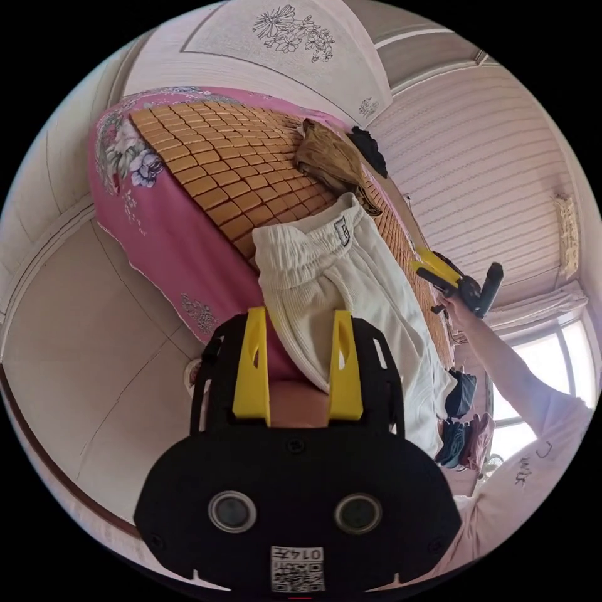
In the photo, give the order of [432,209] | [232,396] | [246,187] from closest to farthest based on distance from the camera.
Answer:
1. [232,396]
2. [246,187]
3. [432,209]

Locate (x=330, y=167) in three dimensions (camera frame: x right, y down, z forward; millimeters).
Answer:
(59, -294, 301)

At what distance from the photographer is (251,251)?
0.185 metres

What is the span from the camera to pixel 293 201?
25.4 centimetres

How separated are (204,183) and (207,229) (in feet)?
0.221

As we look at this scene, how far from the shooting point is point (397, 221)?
778 mm

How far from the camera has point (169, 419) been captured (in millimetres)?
426

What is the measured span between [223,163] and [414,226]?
1642mm

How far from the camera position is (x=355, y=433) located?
0.048 metres

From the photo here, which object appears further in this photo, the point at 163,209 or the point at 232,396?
the point at 163,209

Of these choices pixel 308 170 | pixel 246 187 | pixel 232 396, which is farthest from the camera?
pixel 308 170

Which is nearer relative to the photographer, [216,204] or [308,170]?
[216,204]

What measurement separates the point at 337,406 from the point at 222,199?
0.227m

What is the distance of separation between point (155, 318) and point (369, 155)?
1539 millimetres

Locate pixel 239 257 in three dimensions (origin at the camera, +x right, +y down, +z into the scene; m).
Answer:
(-0.068, -0.054, 0.178)

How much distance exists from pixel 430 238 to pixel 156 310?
237.8 cm

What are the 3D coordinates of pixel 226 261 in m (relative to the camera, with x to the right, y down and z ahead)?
(-0.081, -0.049, 0.174)

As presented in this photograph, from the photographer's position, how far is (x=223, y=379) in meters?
0.070

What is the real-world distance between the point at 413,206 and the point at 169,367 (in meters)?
2.289

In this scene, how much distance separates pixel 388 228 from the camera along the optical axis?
0.577 metres

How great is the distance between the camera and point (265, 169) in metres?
0.230

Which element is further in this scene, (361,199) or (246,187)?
(361,199)

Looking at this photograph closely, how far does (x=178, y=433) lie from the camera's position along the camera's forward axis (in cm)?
42.7
